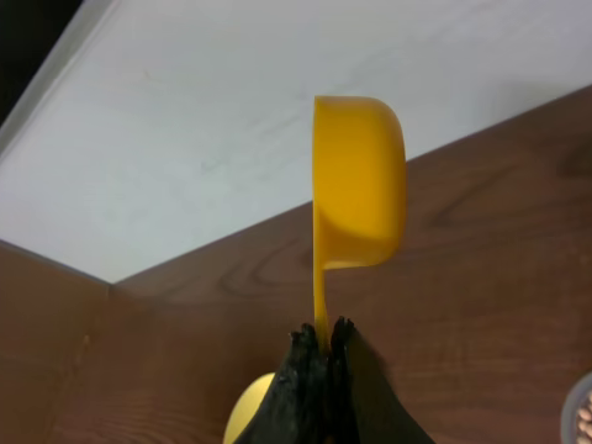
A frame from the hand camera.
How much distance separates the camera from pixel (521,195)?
Looks like 38.5 cm.
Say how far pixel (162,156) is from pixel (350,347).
~55.8 cm
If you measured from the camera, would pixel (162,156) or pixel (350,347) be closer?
Pixel (350,347).
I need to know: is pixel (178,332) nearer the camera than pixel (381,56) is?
no
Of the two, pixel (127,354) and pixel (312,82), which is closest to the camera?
Pixel (312,82) is closer to the camera.
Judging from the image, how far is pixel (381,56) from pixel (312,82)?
About 8.0 cm, straight-line.
